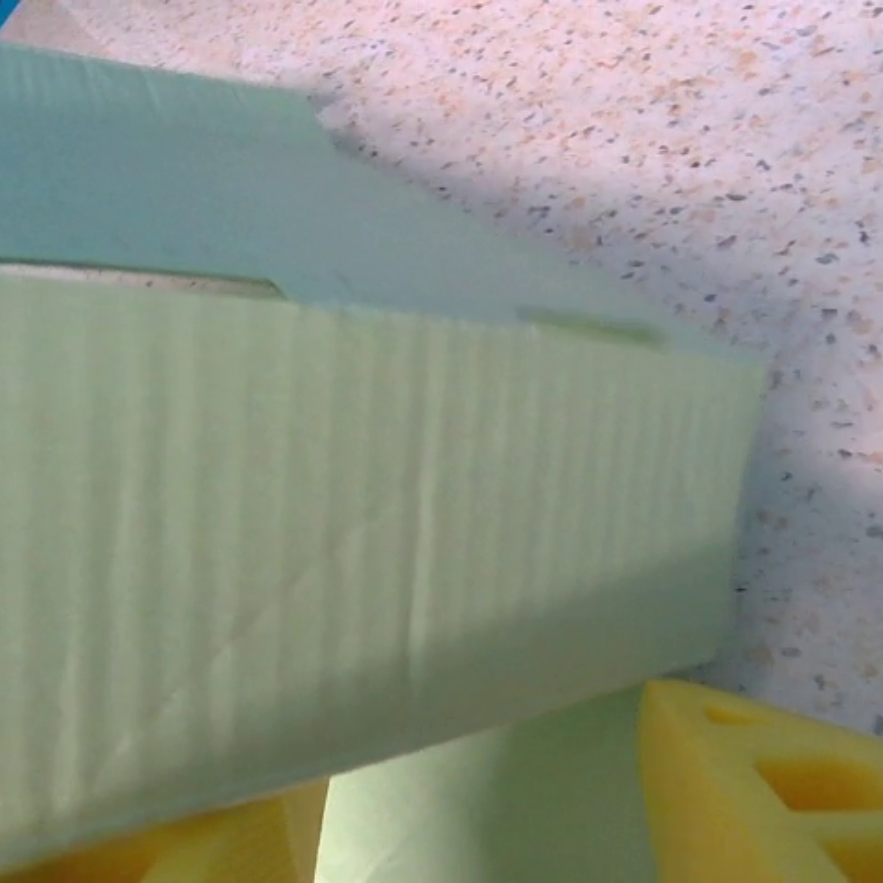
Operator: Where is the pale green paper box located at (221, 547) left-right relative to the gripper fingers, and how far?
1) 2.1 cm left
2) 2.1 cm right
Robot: 1)
